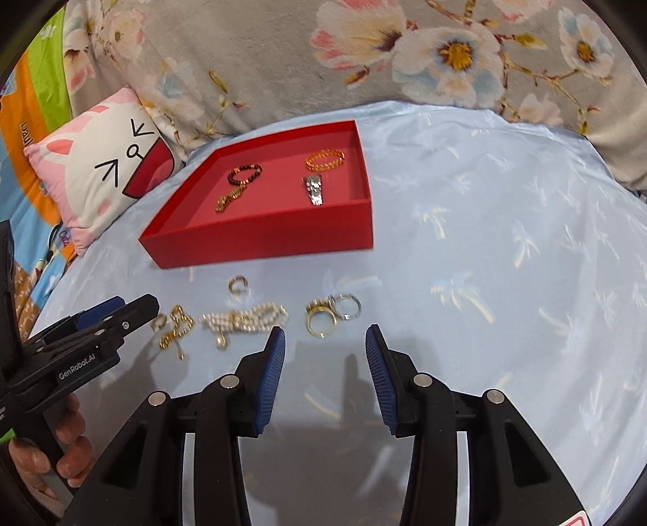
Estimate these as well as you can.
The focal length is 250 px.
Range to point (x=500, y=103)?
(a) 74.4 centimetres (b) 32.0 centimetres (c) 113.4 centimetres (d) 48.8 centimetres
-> b
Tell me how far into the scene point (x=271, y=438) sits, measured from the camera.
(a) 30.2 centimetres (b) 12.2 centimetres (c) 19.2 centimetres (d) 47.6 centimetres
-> b
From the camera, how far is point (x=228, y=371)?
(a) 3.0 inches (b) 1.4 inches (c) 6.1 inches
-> c
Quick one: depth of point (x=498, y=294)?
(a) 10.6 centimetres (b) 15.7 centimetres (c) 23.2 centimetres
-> b
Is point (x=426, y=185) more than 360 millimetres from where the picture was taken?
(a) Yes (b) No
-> b
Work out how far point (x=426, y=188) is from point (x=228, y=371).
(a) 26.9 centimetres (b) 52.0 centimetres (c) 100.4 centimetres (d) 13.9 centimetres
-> a
